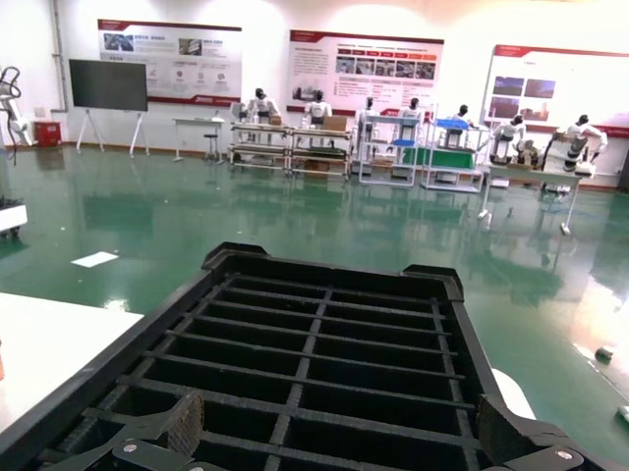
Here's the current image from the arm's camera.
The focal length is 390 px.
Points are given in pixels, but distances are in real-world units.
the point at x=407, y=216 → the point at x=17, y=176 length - 5.13 metres.
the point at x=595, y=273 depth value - 3.22 metres.
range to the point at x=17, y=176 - 5.07 metres.
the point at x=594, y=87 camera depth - 6.29 metres.
